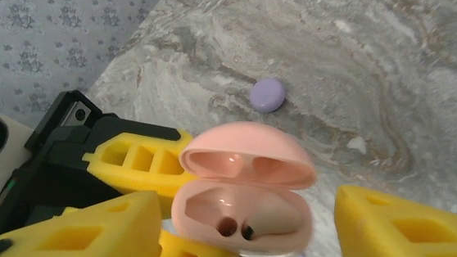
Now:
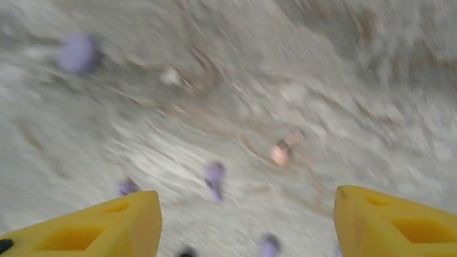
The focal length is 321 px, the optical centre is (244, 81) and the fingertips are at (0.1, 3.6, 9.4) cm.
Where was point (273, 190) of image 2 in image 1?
out of view
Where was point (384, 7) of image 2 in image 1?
out of view
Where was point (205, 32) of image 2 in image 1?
[404, 115]
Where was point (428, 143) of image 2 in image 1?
out of view
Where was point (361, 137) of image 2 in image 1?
out of view
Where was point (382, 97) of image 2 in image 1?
out of view
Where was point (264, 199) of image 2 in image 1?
out of view
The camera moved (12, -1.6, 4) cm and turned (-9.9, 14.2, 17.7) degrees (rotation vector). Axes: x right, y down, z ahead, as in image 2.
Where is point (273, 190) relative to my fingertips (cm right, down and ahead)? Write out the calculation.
Match in image 1: out of view, so can't triangulate
Depth by eye: about 27.4 cm
Right of the camera = (x - centre x) * depth / focal length = (273 - 244) * 27.4 / 321 = 2.5 cm
Down from the camera = (y - centre y) * depth / focal length = (190 - 81) * 27.4 / 321 = 9.3 cm
Offset = (right, down, depth) - fingertips = (2.5, 9.3, 27.4) - (0.1, 3.6, 9.4) = (2.4, 5.7, 18.0) cm
If I closed now, would that point be between the fingertips? no
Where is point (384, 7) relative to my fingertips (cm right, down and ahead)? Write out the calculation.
Match in image 1: out of view, so can't triangulate
Depth by eye: about 28.3 cm
Right of the camera: about 12.5 cm
Down from the camera: about -6.6 cm
Offset = (right, down, depth) - fingertips = (12.5, -6.6, 28.3) - (0.1, 3.6, 9.4) = (12.4, -10.2, 18.9) cm
If I closed now, would that point be between the fingertips? no
